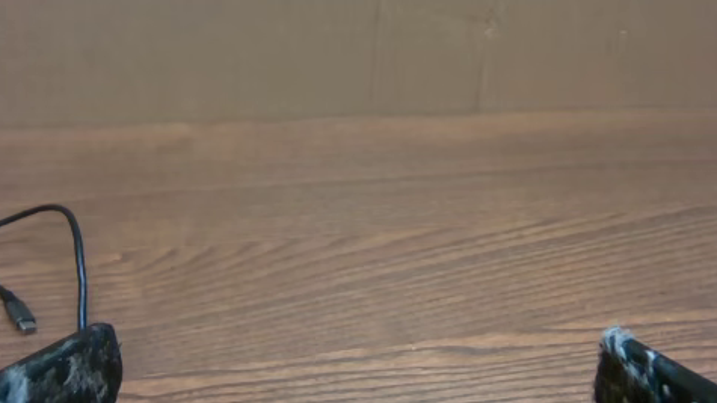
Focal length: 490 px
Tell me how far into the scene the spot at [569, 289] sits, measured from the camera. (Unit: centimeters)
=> 36.8 cm
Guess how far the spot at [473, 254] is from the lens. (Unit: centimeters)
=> 39.9 cm
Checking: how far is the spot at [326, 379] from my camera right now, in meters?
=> 0.292 m
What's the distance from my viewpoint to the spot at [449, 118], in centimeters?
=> 63.8 cm
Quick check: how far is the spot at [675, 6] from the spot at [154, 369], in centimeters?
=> 73.9 cm
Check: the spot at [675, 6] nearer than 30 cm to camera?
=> no
